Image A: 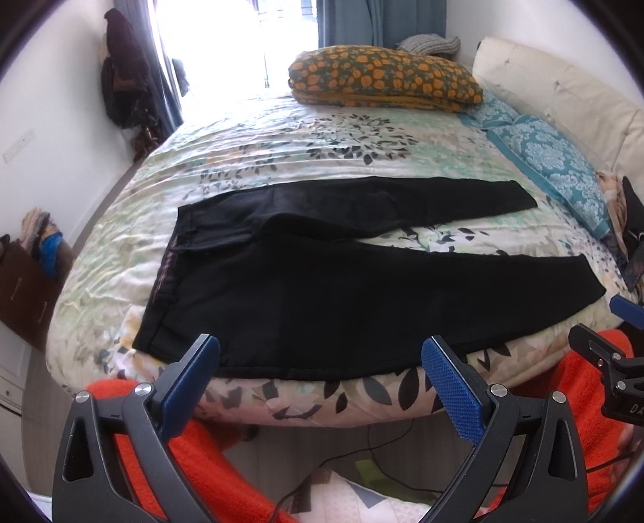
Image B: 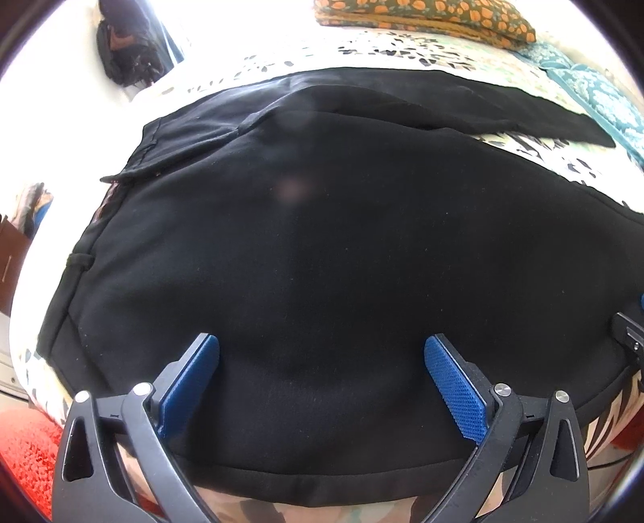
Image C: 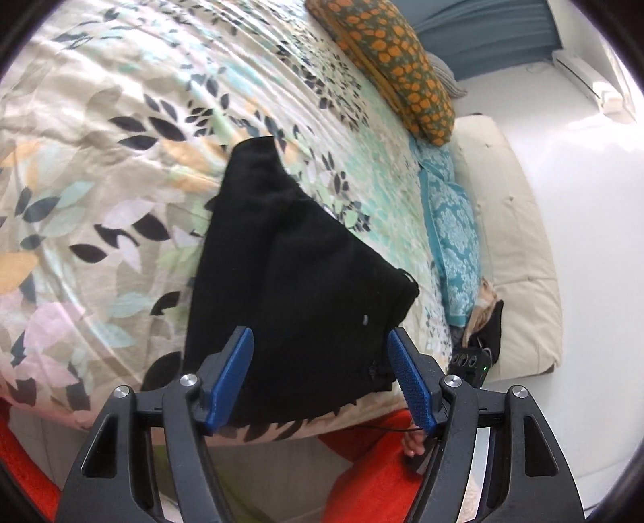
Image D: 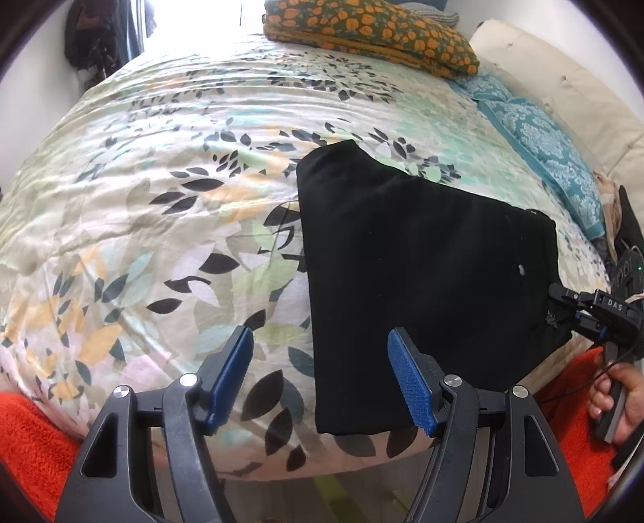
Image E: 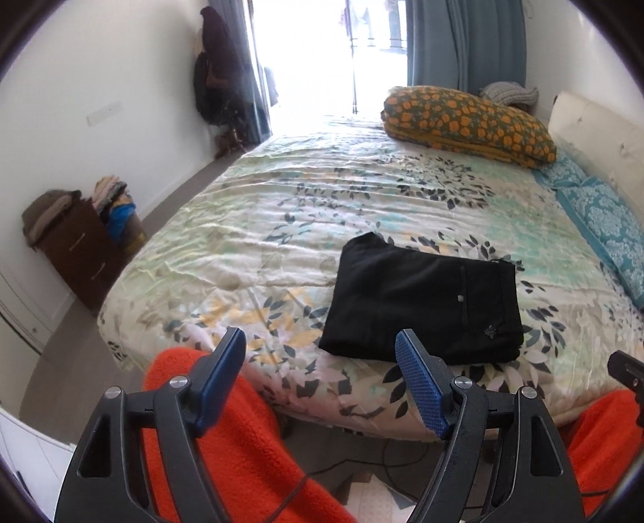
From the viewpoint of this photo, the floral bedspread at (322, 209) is 64 centimetres away.
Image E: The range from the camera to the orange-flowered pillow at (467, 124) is 84 centimetres.
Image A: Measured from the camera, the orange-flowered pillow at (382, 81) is 83 centimetres away.
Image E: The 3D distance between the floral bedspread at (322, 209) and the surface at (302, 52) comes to 284 centimetres.
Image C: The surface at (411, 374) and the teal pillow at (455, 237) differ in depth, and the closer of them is the surface at (411, 374).
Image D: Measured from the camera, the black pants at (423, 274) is 18 centimetres away.
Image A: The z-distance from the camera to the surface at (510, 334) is 28 centimetres.
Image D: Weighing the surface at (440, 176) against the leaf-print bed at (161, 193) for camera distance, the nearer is the leaf-print bed at (161, 193).
